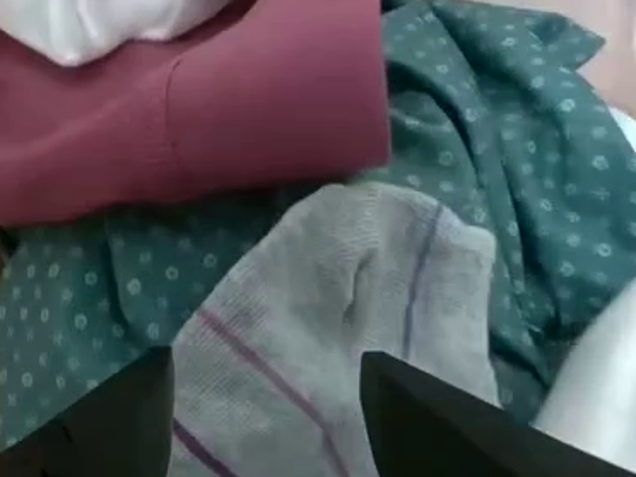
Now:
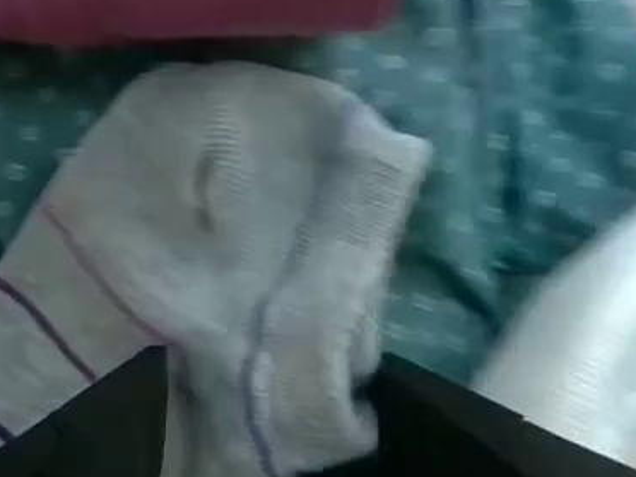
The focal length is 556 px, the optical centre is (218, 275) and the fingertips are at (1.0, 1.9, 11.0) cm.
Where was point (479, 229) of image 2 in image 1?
[513, 300]
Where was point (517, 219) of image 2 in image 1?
[547, 289]
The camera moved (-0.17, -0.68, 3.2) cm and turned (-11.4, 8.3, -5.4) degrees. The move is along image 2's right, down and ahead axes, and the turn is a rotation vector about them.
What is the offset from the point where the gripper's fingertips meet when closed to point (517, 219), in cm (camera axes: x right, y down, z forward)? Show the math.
Same point in image 1: (547, 289)
Lens distortion: small
Corrected for the turn = (547, 289) rotated by (11.4, -8.3, 5.4) degrees = (451, 206)
Disparity in x = 451 - 517 = -66 px
Pixels from centre = 451 - 218 = 233 px
Depth = (focal length * move right - pixels from centre * move ahead) / disparity = (556 * (-0.17) - 233 * 3.2) / (-66) = (-94.52 - 745.6) / (-66) = -840.12 / (-66) = 12.7 cm
Right of the camera = (x - centre x) * depth / focal length = (517 - 218) * 12.7 / 556 = 6.8 cm
Down from the camera = (y - centre y) * depth / focal length = (219 - 275) * 12.7 / 556 = -1.3 cm
Offset = (right, down, depth) - fingertips = (6.8, -1.3, 12.7) - (1.0, 1.9, 11.0) = (5.8, -3.2, 1.7) cm
Is that point where the fingertips would close? no
